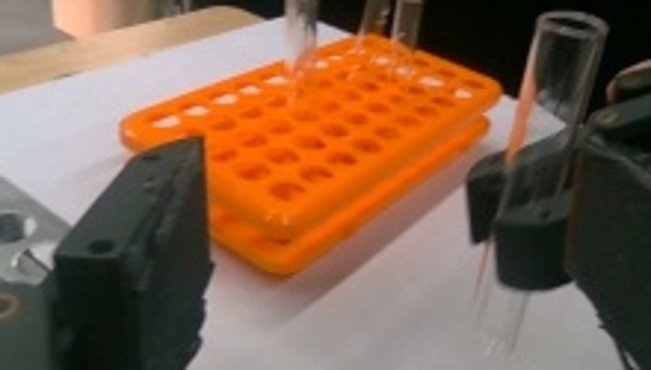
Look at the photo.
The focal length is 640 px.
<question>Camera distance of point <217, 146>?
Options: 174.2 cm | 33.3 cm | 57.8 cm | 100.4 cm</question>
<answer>33.3 cm</answer>
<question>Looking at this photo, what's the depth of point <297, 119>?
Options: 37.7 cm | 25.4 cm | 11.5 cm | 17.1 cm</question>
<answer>37.7 cm</answer>
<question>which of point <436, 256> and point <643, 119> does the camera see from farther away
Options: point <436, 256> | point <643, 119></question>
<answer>point <436, 256></answer>
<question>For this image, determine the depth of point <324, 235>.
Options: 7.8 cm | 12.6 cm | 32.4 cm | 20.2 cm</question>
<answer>32.4 cm</answer>
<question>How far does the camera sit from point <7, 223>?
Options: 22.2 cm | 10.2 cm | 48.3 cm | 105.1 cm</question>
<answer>22.2 cm</answer>
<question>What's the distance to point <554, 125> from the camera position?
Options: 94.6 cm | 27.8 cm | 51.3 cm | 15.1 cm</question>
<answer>15.1 cm</answer>
